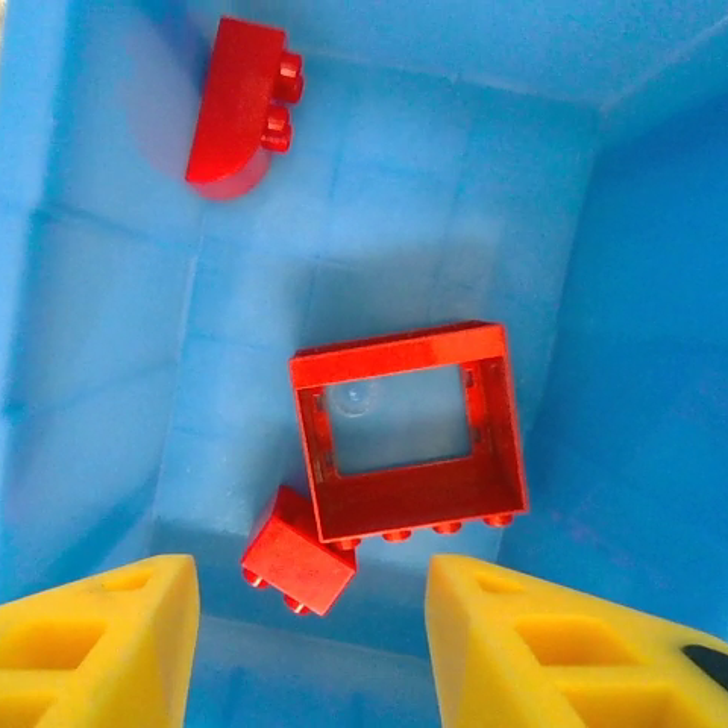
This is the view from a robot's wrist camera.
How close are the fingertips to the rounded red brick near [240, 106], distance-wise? 134 millimetres
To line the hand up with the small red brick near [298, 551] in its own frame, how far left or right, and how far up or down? left by 4 millimetres and down by 59 millimetres
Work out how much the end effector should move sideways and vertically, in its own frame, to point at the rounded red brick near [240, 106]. left by 21 millimetres and up by 65 millimetres
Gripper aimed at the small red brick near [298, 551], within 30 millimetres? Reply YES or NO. NO
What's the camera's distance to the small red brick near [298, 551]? 182 millimetres
